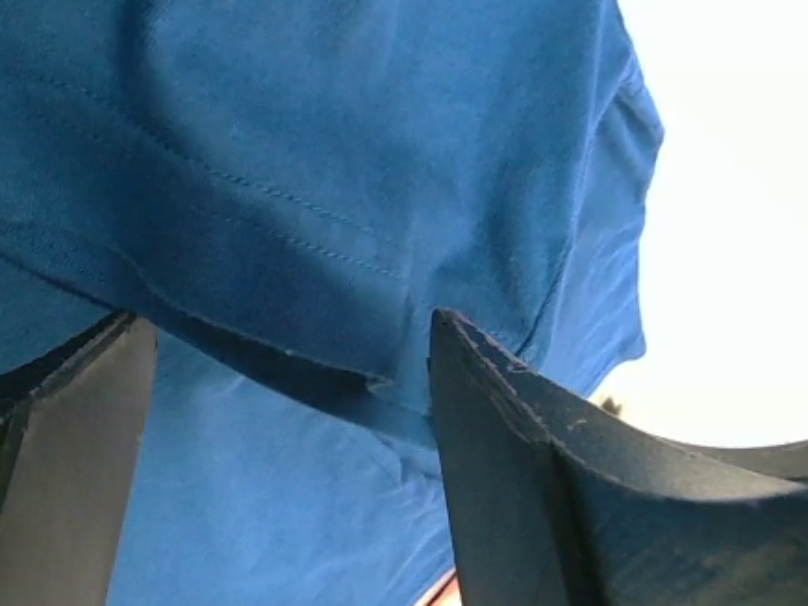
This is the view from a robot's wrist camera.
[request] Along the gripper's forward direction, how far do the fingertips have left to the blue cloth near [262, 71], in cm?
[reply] Measured along the approach axis, the fingertips are short of the blue cloth near [262, 71] by 3.6 cm.
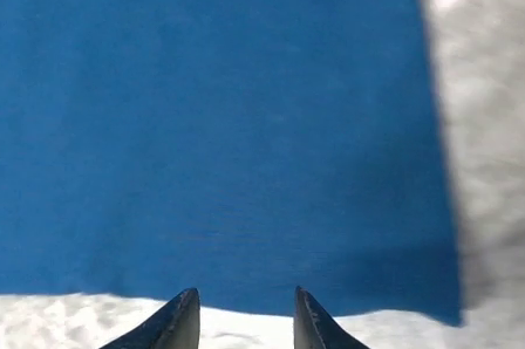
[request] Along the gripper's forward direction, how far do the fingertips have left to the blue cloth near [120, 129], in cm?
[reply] Measured along the approach axis, the fingertips are short of the blue cloth near [120, 129] by 11.3 cm.
